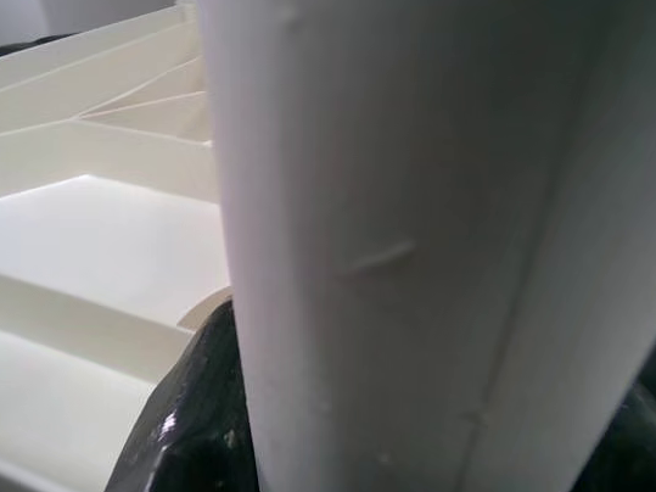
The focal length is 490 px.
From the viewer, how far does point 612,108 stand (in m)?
0.041

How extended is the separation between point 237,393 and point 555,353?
38mm

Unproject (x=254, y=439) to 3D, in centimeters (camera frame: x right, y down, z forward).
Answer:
(-0.9, 2.4, 6.1)

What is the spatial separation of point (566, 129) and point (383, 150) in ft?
0.051

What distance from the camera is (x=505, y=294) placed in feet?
0.160

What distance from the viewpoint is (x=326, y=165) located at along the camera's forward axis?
4.7cm

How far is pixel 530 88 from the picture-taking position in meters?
0.040

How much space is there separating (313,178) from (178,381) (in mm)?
34

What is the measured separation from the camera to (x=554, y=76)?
0.039 metres

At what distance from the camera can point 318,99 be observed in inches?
1.73

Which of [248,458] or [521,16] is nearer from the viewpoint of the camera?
[521,16]

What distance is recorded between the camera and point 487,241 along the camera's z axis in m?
0.046

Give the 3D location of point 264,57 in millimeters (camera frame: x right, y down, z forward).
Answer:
(-6, -18, 45)

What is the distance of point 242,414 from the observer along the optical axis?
6.0 centimetres

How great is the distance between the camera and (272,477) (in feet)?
0.199

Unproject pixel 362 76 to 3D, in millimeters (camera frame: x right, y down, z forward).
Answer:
(3, -15, 42)

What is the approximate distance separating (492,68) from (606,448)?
48 mm
